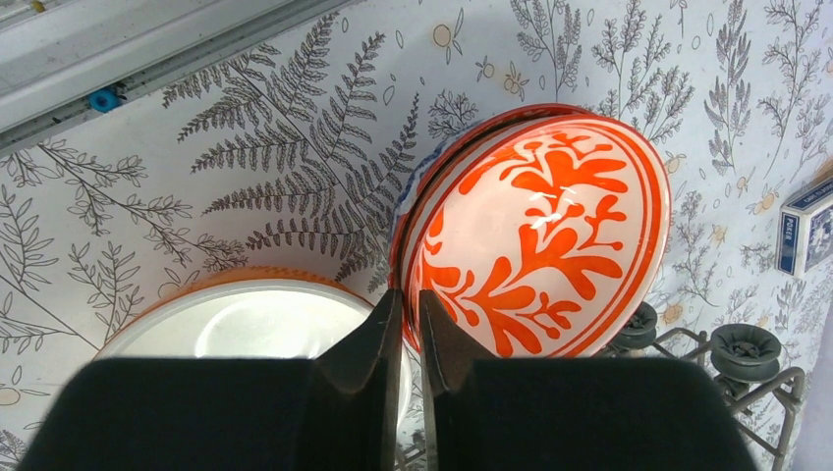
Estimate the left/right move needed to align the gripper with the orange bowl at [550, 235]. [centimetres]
6.1 cm right or so.
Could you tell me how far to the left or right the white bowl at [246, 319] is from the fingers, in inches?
About 2.9 in left.
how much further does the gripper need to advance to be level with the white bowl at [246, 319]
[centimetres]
1.0 cm.
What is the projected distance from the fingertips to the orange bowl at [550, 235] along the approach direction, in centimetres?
Looks like 4.2 cm.
